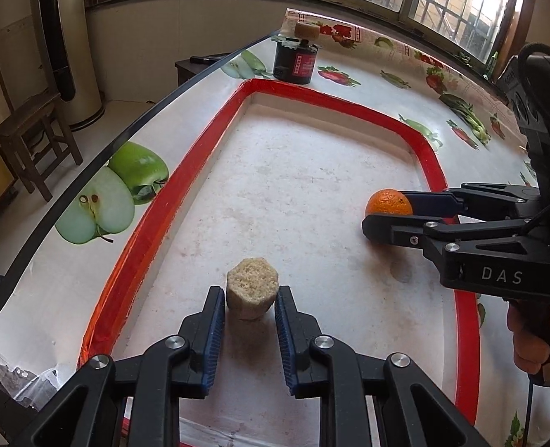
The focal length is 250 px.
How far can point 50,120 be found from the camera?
1.013 meters

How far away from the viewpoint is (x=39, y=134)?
1151 mm

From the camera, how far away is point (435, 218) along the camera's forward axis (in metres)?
0.124

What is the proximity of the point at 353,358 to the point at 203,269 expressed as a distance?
9.6 centimetres

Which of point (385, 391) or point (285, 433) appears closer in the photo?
point (385, 391)

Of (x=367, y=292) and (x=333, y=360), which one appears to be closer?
(x=333, y=360)

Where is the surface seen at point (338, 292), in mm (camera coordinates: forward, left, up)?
(145, -39, -40)

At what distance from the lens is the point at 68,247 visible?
0.372 feet

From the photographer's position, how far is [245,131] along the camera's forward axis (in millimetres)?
223

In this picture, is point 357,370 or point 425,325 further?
point 425,325

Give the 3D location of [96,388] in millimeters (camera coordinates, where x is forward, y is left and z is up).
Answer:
(47, 49, -47)

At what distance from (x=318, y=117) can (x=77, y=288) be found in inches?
10.48

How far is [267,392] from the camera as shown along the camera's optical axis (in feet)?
0.344

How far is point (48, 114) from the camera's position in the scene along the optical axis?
91.2 centimetres

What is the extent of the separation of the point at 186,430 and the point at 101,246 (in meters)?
0.115

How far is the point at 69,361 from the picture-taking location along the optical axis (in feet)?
0.279

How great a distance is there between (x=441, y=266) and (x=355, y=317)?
6.1 cm

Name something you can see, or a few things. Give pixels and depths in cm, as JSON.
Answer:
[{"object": "orange", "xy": [389, 203], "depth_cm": 15.7}, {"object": "red-rimmed tray", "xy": [195, 163], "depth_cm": 15.9}]
